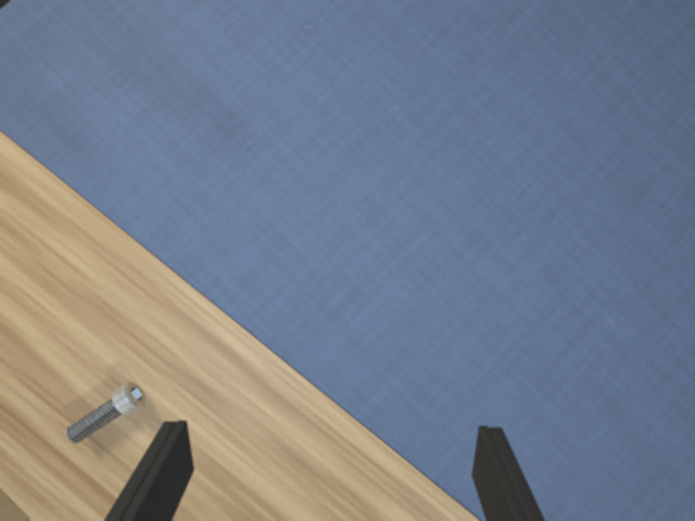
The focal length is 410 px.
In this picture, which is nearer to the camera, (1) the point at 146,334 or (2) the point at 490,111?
(1) the point at 146,334

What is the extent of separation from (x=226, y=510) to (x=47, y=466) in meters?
0.10

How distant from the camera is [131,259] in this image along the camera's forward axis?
0.22 meters

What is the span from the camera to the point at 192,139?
23.2 cm

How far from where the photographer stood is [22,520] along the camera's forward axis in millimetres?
207

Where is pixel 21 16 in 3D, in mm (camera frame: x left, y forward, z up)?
(182, 231, 136)

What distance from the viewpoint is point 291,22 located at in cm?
24.0

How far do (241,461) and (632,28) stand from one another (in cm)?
33.8

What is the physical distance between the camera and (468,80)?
24.3cm

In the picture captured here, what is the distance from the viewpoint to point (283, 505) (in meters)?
0.22

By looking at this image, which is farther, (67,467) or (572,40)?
(572,40)

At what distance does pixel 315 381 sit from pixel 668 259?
216 mm

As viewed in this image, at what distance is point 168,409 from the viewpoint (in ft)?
0.72

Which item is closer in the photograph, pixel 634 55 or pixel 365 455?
pixel 365 455

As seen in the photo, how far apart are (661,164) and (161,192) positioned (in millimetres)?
291

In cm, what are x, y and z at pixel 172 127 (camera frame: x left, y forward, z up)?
(9.8, 23.2, 7.4)

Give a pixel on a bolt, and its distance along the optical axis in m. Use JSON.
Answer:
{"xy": [108, 411], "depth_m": 0.205}

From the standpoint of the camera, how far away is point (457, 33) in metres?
0.24
